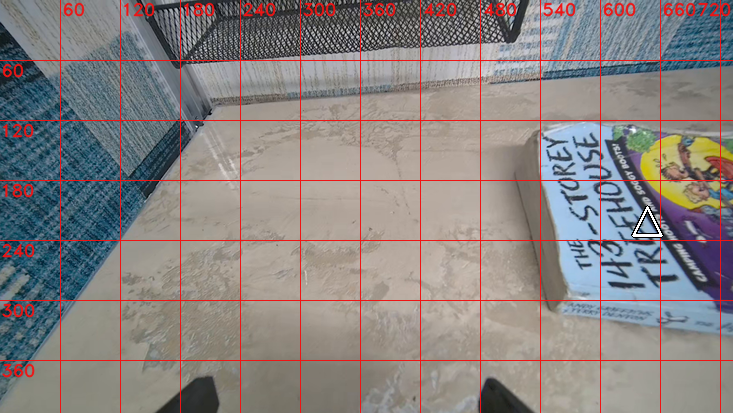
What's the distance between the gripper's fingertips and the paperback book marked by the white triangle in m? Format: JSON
{"answer_m": 0.208}
